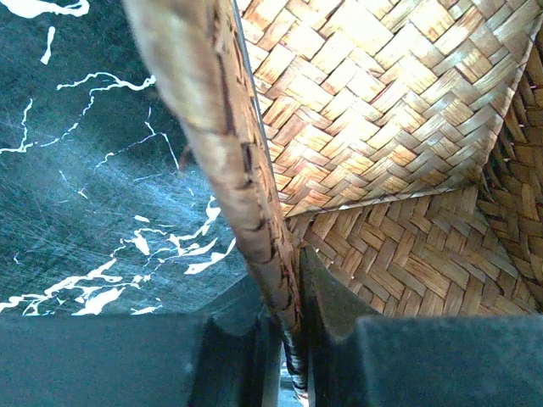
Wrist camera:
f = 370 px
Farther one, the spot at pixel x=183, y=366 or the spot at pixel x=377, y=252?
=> The spot at pixel x=377, y=252.
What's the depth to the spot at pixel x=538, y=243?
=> 14.2 cm.
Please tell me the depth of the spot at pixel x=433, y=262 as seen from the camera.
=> 16.1 cm.
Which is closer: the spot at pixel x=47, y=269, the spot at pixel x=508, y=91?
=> The spot at pixel x=508, y=91.
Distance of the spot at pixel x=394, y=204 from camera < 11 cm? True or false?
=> False.
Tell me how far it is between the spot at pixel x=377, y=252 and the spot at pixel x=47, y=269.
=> 14.8 cm.
